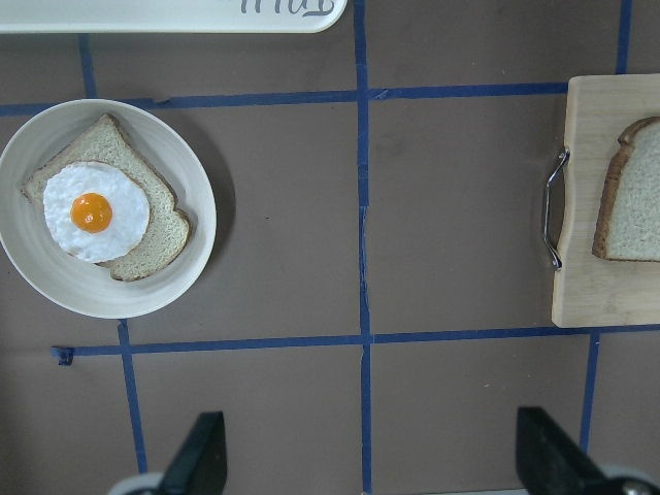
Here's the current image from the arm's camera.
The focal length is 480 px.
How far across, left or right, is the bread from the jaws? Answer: Right by 26.6 cm.
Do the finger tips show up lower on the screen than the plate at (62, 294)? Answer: Yes.
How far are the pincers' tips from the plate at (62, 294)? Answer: 39.2 cm.
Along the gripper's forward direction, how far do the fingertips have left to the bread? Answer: 28.5 cm.
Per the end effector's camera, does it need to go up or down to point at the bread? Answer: Up.
